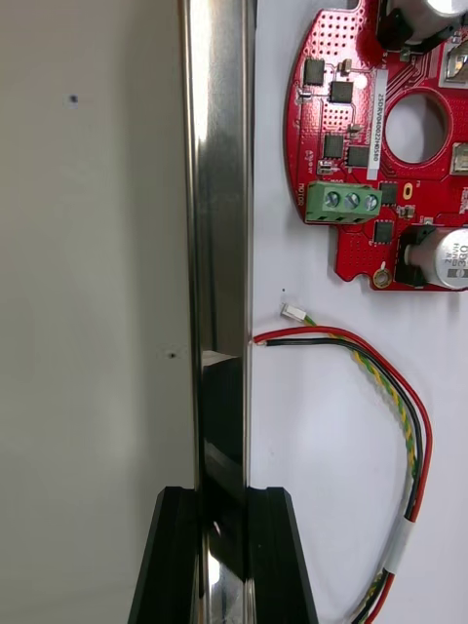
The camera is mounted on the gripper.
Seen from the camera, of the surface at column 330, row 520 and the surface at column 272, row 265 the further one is the surface at column 330, row 520.
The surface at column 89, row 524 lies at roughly 14.0 cm from the camera.
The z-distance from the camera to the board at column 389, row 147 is 12.9 cm.
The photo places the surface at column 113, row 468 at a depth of 13.7 cm.
